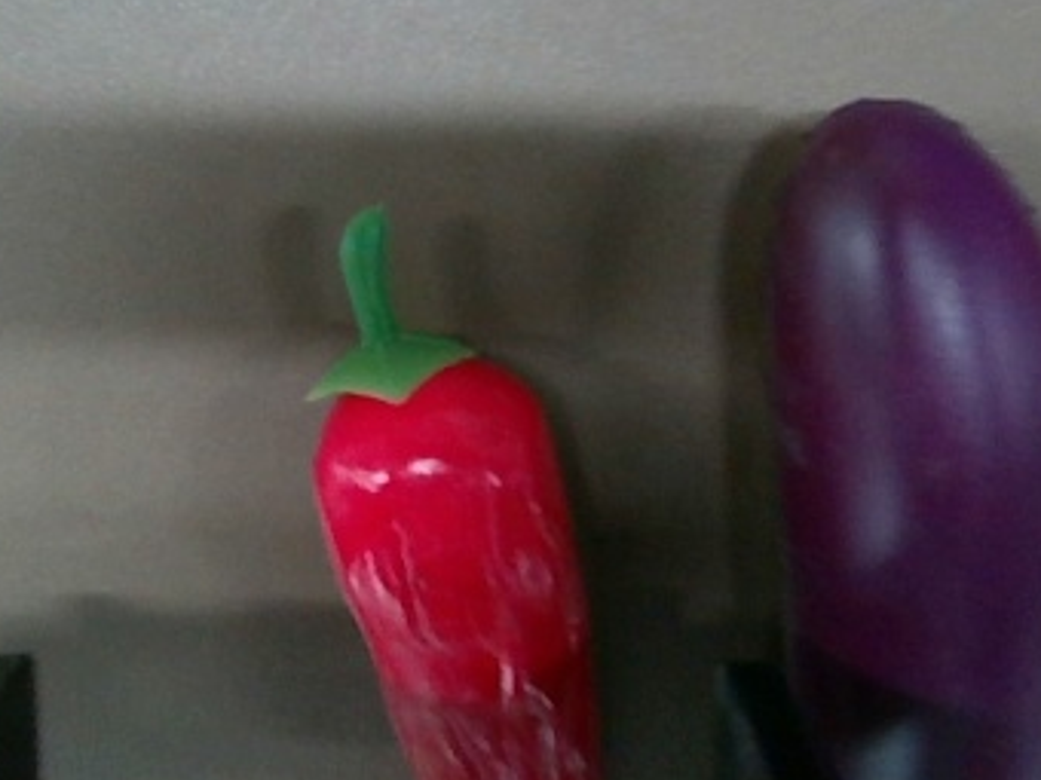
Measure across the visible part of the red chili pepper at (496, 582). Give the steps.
Actual size ≈ 3.0 cm
Opposite edges: (352, 616), (578, 563)
Size in pixels = sqrt((578 - 352)^2 + (616 - 563)^2) = 232 px
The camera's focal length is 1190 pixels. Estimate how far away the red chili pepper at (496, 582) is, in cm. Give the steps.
Depth = focal length * actual size / size in pixels = 1190 * 3.0 / 232 = 15.4 cm
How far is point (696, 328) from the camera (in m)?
0.167
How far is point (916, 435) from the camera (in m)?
0.135
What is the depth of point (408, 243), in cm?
16.1
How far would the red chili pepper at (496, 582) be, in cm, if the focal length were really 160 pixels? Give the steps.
Depth = focal length * actual size / size in pixels = 160 * 3.0 / 232 = 2.1 cm
